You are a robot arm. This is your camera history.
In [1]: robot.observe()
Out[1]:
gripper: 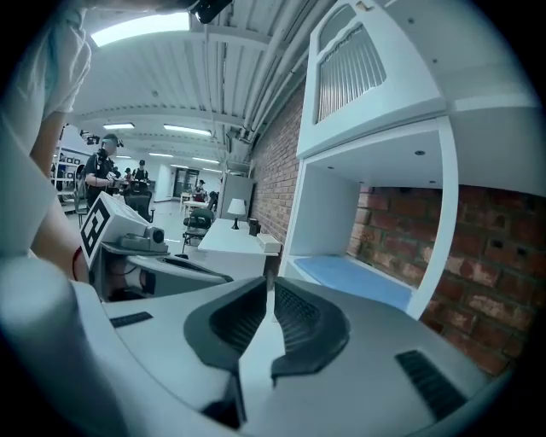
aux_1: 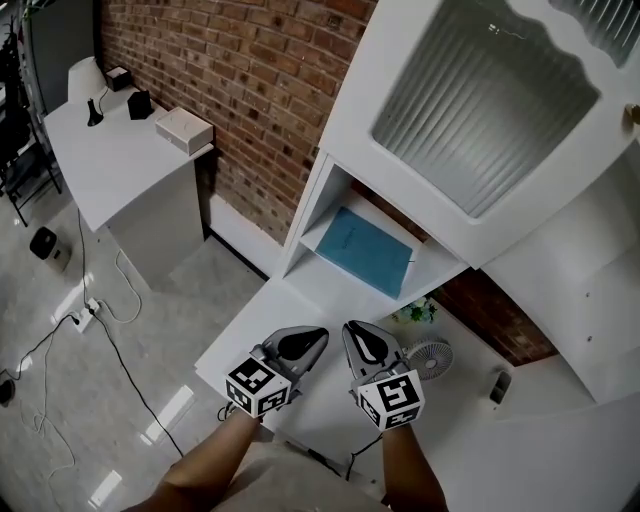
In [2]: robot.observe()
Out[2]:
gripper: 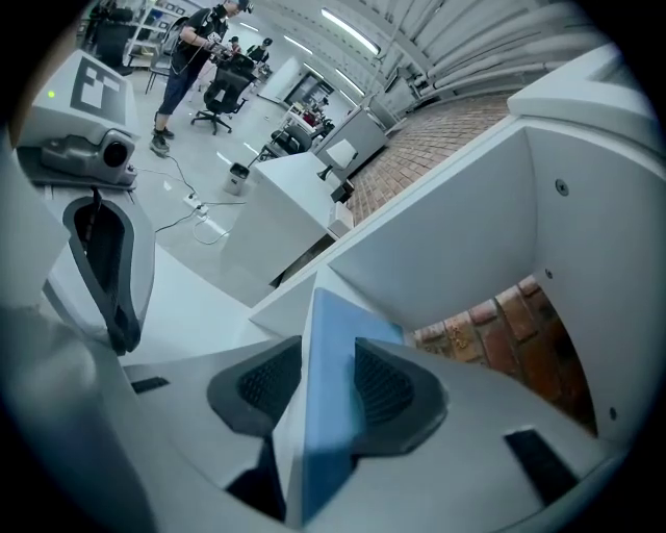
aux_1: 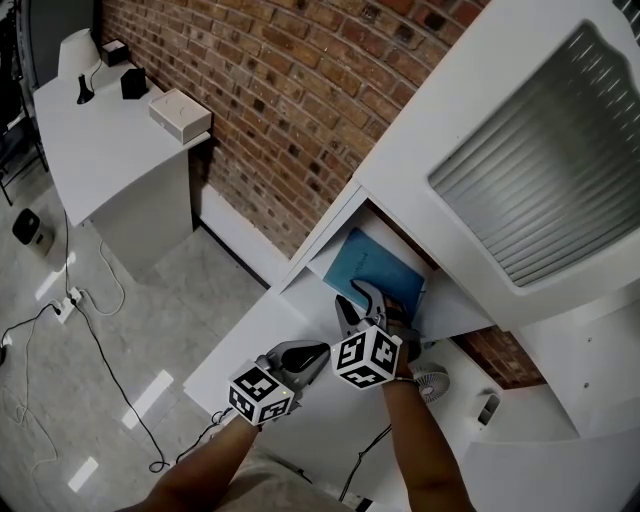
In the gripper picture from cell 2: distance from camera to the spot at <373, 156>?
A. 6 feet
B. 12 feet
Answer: A
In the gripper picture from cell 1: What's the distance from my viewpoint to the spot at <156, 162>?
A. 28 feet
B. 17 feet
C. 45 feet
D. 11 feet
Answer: D
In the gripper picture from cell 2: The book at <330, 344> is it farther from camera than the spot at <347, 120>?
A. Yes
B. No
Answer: B
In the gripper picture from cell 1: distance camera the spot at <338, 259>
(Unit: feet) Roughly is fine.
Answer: 1 foot
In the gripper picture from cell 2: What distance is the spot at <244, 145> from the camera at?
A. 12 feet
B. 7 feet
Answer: B
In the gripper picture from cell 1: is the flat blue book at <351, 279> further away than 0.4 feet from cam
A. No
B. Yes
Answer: B
